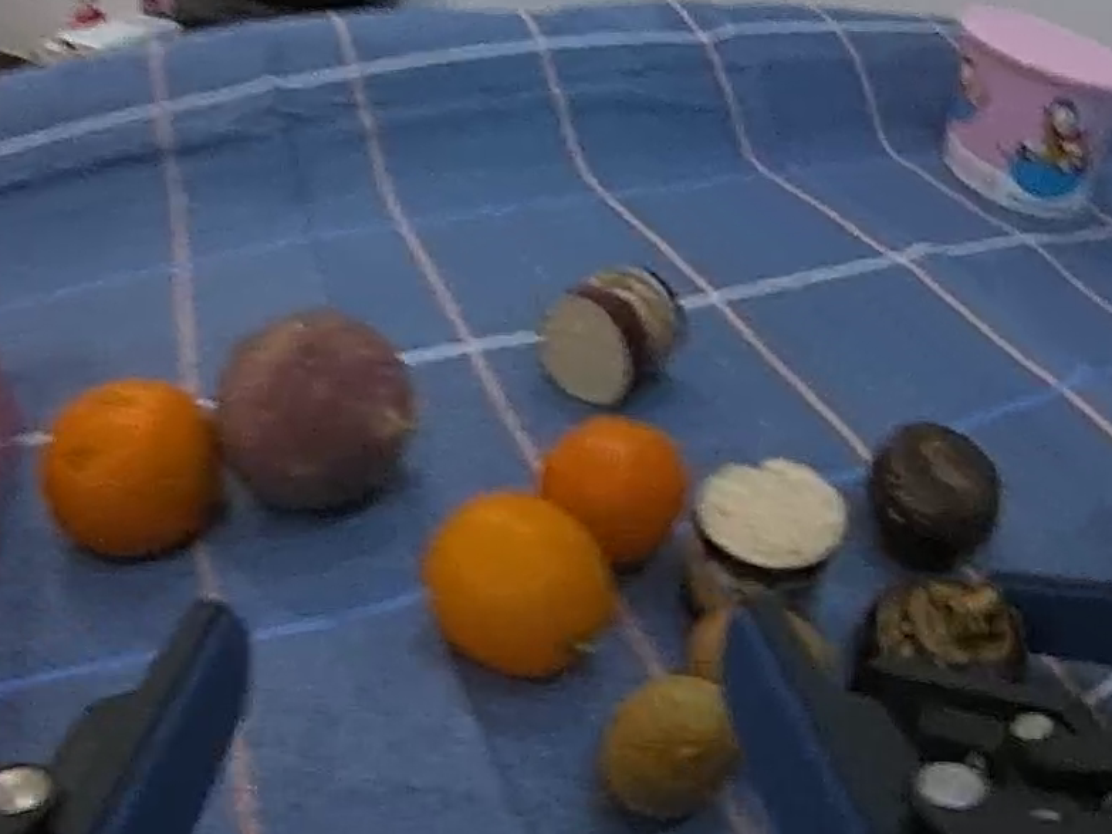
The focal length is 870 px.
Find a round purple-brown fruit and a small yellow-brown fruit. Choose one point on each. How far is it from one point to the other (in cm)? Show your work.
Round purple-brown fruit: pixel (313, 398), depth ~ 19.1 cm
Small yellow-brown fruit: pixel (668, 745), depth ~ 13.8 cm
Offset across the image ~ 9.1 cm
Depth offset = 19.1 - 13.8 = 5.3 cm
Straight-line distance = sqrt(offset across the image**2 + depth offset**2) = sqrt(9.1**2 + 5.3**2) = 10.5 cm
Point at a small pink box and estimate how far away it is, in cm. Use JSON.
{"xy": [1040, 103], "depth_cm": 33.0}
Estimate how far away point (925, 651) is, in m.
0.151
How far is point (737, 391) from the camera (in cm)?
25.2
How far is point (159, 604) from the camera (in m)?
0.188
